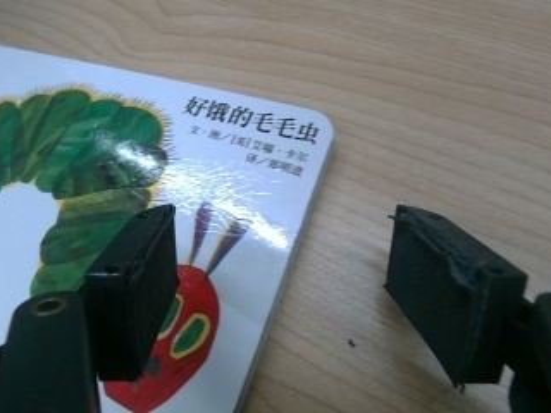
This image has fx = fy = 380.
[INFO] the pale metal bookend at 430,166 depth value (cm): Pale metal bookend not visible
